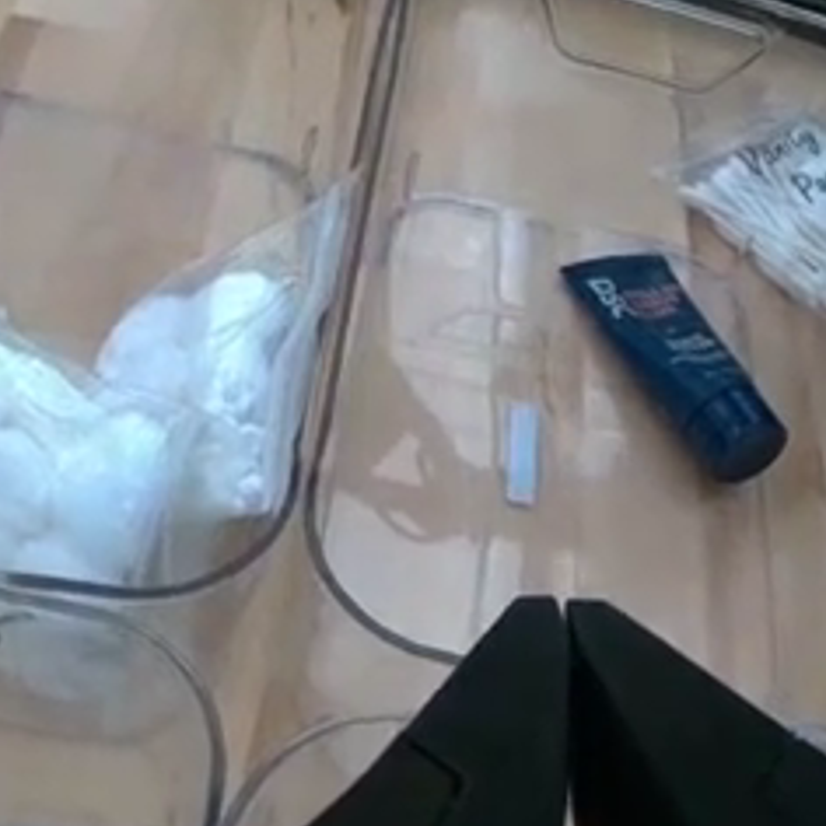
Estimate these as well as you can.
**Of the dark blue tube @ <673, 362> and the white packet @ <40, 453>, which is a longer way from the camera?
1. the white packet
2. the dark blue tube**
2

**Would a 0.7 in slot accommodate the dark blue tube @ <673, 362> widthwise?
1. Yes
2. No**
2

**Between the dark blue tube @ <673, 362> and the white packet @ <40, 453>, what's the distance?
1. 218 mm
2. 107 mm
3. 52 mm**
1

